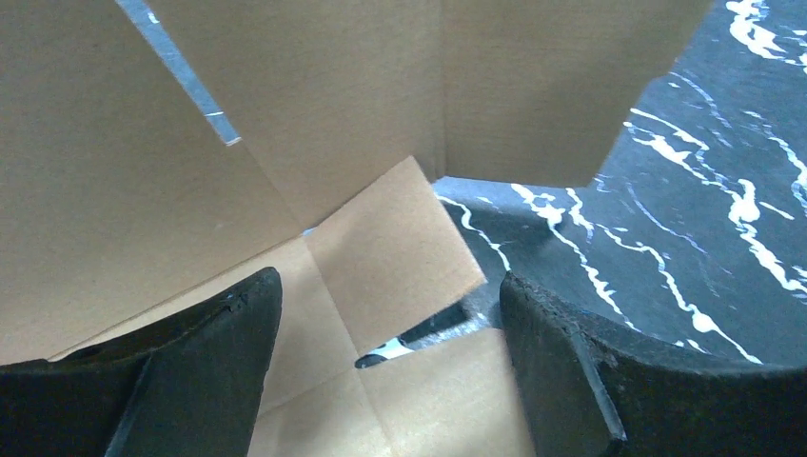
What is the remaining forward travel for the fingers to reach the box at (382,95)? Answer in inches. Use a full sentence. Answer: The forward distance from the fingertips along the gripper's pointing direction to the box at (382,95) is 1.2 in.
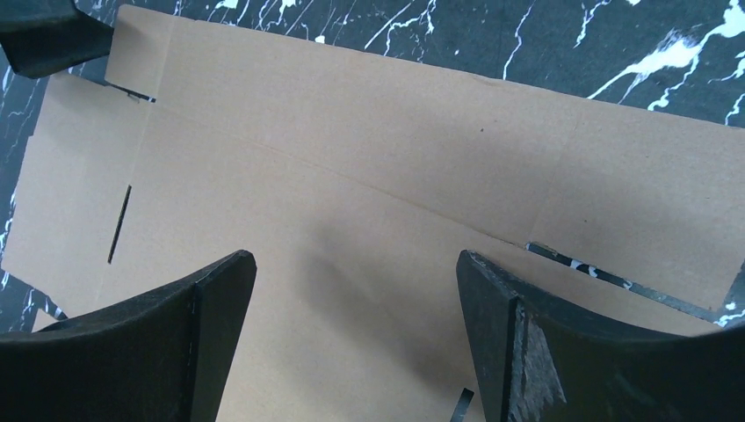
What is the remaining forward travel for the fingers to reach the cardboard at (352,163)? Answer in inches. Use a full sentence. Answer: The forward distance from the fingertips along the gripper's pointing direction to the cardboard at (352,163) is 2.1 in.
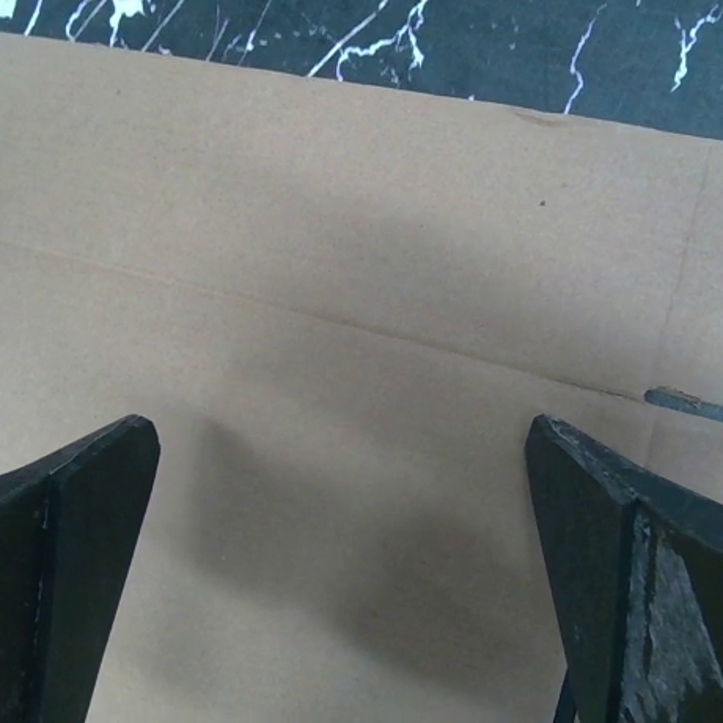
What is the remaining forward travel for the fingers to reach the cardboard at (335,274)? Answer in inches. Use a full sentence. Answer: The forward distance from the fingertips along the gripper's pointing direction to the cardboard at (335,274) is 1.7 in.
